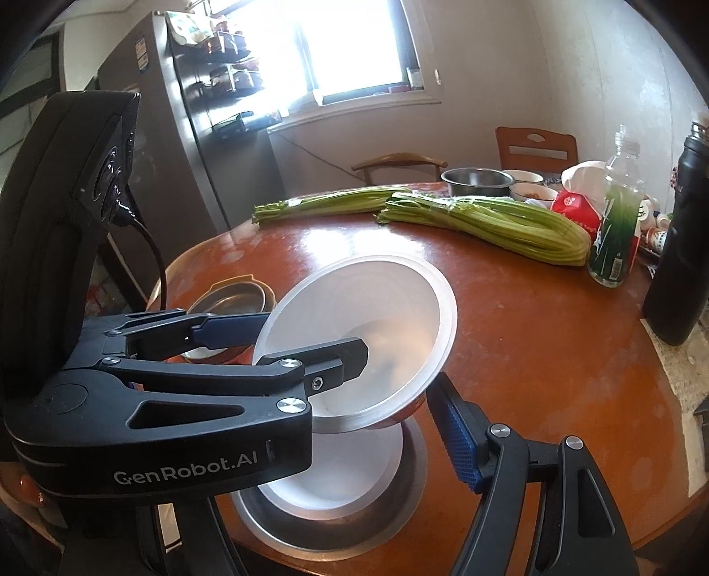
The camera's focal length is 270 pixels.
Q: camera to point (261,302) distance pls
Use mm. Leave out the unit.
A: 338
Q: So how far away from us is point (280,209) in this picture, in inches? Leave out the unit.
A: 26
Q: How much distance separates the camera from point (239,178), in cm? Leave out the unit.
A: 106
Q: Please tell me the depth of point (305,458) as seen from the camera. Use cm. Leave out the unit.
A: 6
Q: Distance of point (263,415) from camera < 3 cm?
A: no
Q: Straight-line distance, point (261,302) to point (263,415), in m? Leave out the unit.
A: 0.30
